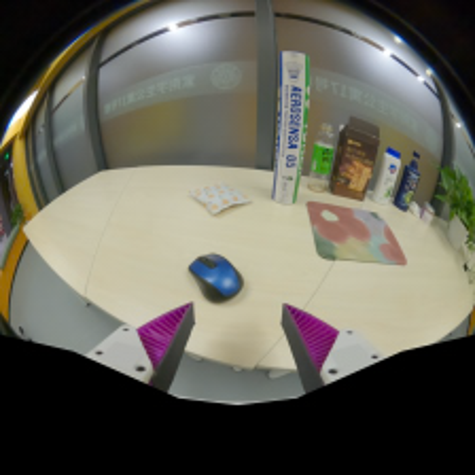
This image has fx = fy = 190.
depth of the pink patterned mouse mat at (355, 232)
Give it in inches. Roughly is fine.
I'd say 14 in.
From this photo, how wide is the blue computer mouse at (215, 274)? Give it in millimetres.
Looks like 54 mm.
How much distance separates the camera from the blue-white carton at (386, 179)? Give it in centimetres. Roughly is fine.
Looks like 42 cm.
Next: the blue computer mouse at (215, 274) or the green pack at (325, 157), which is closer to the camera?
The blue computer mouse is nearer.
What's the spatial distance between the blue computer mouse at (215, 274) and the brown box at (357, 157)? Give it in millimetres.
Looks like 488 mm.
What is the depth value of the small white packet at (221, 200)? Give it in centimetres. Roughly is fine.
Around 42 cm.
